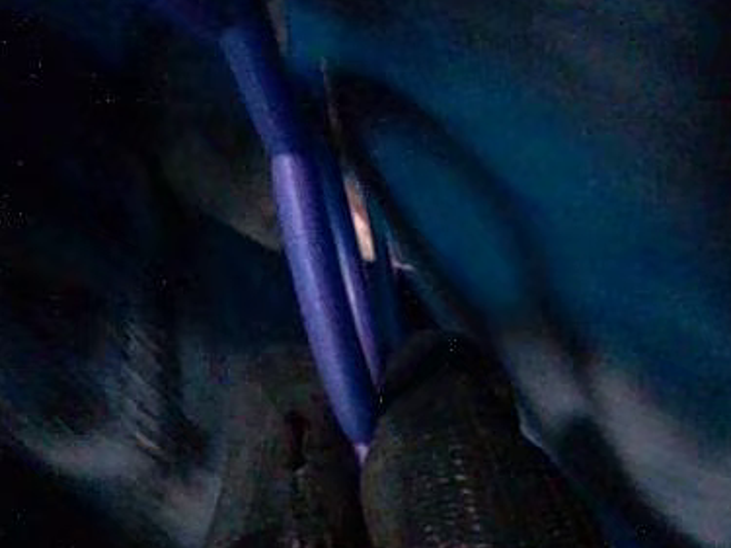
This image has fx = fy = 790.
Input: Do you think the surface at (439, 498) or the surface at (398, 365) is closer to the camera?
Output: The surface at (439, 498)
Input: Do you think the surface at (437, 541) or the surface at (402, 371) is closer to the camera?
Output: The surface at (437, 541)
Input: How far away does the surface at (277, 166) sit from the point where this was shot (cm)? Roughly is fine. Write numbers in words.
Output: Eight centimetres
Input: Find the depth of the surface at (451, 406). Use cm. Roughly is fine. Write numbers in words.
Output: Seven centimetres
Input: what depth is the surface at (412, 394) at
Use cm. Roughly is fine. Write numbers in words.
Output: Eight centimetres
